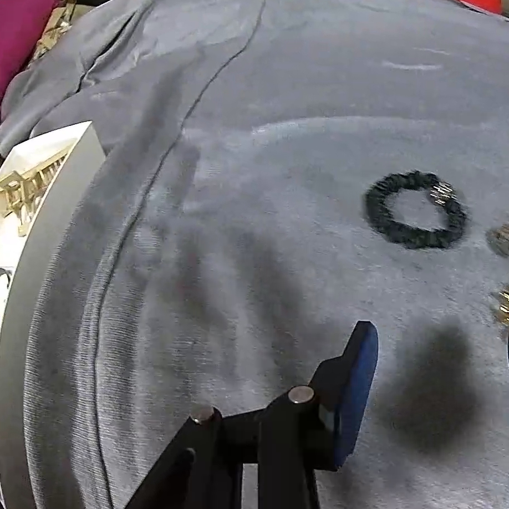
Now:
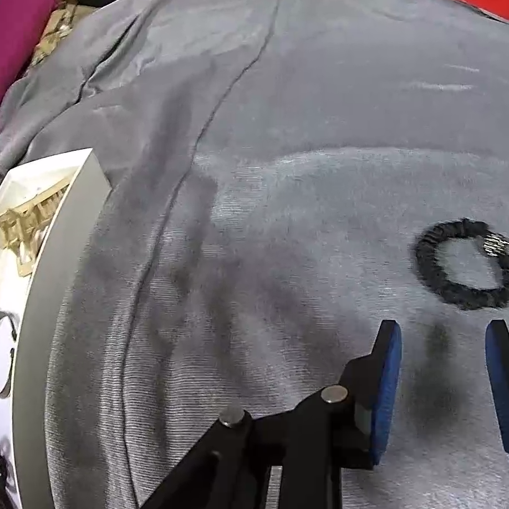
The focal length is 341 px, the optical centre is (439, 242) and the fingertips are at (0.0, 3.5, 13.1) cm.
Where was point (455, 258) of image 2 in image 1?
[404, 205]
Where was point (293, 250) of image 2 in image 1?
[260, 201]
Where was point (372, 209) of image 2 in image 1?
[331, 166]
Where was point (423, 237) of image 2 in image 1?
[375, 185]
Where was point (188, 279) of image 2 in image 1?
[168, 229]
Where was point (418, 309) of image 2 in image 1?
[365, 248]
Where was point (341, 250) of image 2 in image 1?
[300, 199]
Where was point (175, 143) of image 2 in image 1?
[165, 119]
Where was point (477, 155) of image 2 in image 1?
[436, 122]
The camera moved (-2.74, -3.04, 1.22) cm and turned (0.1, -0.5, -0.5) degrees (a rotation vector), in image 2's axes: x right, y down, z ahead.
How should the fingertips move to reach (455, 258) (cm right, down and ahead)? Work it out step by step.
In image 1: (404, 205)
Lens distortion: small
Without the rotation = (404, 205) rotated by (-0.1, 0.5, 0.5) degrees = (407, 205)
Shift in y = 205 − 258 = -53 px
Pixels from centre = 205 − 242 = -37 px
Depth = (focal length × move down − pixels from centre × move ahead) ÷ shift = (341 × (-3.04) − (-37) × 1.22) ÷ (-53) = (-1036.64 − (-45.14)) ÷ (-53) = -991.5 ÷ (-53) = 18.7 cm
Right of the camera = (x − centre x) × depth ÷ focal length = (455 − 439) × 18.7 ÷ 341 = 0.9 cm
Down from the camera = (y − centre y) × depth ÷ focal length = (258 − 242) × 18.7 ÷ 341 = 0.9 cm
From the fingertips = (right, down, depth) − fingertips = (0.9, 0.9, 18.7) − (0.0, 3.5, 13.1) = (0.9, -2.6, 5.6) cm
Between the fingers? no
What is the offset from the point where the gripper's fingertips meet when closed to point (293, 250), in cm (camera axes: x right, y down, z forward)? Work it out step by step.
In image 1: (260, 201)
Lens distortion: too large to triangulate
Depth ≈ 17.4 cm
Right of the camera ≈ -8.0 cm
Down from the camera ≈ 0.4 cm
From the fingertips = (right, down, depth) − fingertips = (-8.0, 0.4, 17.4) − (0.0, 3.5, 13.1) = (-8.0, -3.1, 4.3) cm
Between the fingers? no
